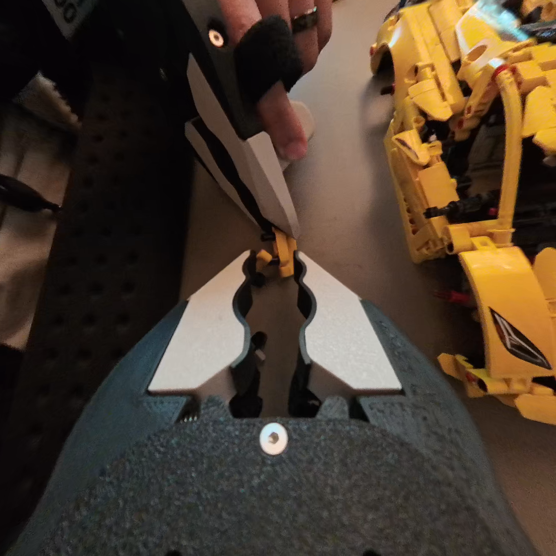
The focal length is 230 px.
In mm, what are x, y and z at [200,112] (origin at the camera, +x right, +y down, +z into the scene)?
(-42, -89, 126)

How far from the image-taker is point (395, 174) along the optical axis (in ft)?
0.500

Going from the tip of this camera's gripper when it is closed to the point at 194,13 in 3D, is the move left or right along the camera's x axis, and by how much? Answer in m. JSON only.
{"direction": "left", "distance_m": 0.031}

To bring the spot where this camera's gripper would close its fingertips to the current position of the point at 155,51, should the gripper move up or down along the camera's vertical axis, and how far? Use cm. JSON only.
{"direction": "up", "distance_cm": 9.9}

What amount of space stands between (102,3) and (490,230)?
9.14 inches

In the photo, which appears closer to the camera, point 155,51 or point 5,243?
point 155,51

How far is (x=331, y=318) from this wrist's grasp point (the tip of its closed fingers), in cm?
7.6

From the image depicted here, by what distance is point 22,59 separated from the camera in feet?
0.354

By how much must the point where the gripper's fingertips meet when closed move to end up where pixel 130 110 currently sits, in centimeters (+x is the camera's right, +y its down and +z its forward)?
(-12.4, -12.7, 4.5)

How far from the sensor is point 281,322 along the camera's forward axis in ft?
0.515

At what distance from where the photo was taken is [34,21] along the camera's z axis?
10.4 centimetres

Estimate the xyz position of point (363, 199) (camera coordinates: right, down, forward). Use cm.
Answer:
(6.3, -5.8, 17.2)

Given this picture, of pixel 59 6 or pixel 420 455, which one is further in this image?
pixel 59 6

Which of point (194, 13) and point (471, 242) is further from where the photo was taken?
point (471, 242)

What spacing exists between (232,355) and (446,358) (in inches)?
4.96

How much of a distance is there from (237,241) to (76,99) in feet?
0.670

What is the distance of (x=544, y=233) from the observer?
0.355ft

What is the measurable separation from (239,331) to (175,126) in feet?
0.525

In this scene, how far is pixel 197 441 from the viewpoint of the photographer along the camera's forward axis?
0.161ft

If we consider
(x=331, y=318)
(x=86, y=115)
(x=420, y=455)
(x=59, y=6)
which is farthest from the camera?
(x=86, y=115)

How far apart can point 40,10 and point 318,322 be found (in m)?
0.181

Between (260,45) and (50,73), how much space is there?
0.673 feet

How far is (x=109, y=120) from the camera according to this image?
0.197 metres

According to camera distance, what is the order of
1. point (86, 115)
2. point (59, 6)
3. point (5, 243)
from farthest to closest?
1. point (86, 115)
2. point (5, 243)
3. point (59, 6)

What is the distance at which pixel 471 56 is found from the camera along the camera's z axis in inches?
4.91

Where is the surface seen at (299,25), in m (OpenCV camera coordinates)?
(0.012, -0.139, 0.128)

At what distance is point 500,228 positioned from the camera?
10.7 cm
